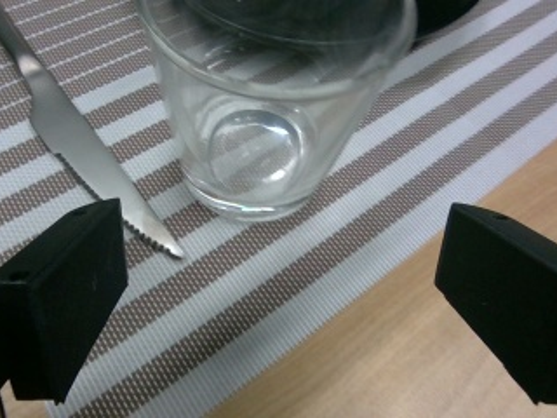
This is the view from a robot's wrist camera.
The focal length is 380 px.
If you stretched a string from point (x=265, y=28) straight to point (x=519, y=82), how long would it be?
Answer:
141 mm
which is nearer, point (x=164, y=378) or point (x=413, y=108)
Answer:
Point (x=164, y=378)
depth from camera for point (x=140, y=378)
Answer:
130 mm
